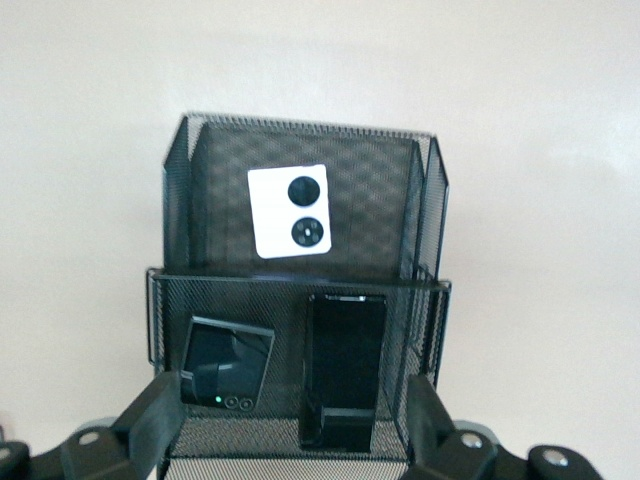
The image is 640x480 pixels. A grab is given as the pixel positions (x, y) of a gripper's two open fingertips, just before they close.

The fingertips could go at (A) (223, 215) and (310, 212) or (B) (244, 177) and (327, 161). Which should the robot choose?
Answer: B

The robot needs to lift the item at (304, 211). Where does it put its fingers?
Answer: [[246, 191], [330, 184]]

